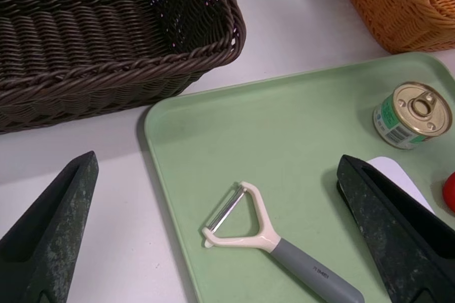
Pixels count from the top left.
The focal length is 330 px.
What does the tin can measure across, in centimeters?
Approx. 7.4 cm
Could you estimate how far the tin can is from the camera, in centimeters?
Approx. 32.8 cm
